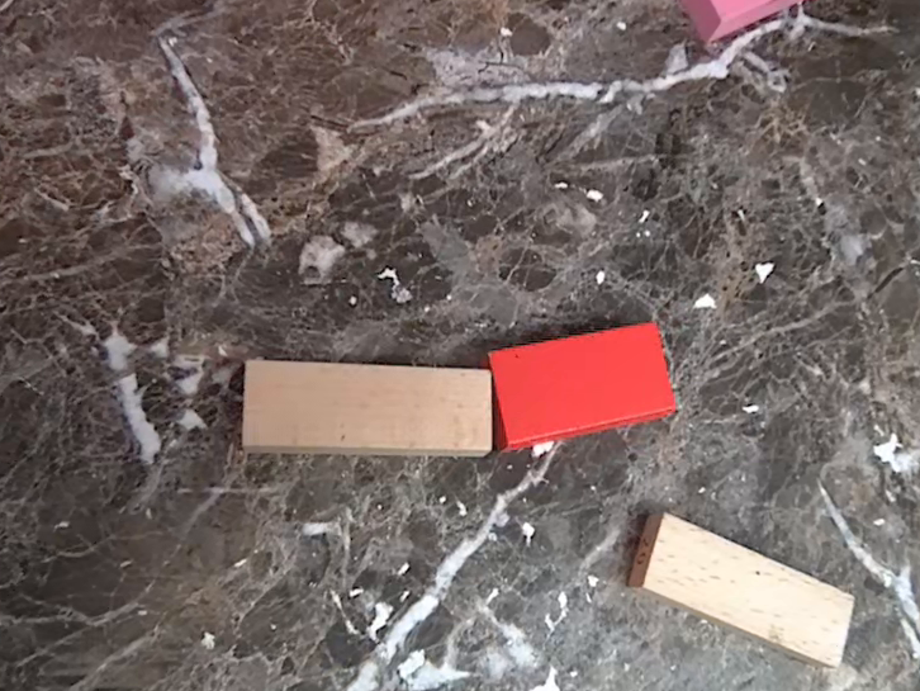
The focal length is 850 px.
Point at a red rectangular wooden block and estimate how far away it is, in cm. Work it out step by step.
Position in the image: (581, 384)
Edge pixels: (493, 402), (669, 368)
Apparent span = √((669 − 493)² + (402 − 368)²) = 179 px
True span ≈ 6.2 cm
Depth = focal length × true span ÷ apparent span = 850 × 6.2 ÷ 179 = 29.4 cm
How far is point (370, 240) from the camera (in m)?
0.285
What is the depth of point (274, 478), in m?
0.265
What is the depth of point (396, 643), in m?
0.266
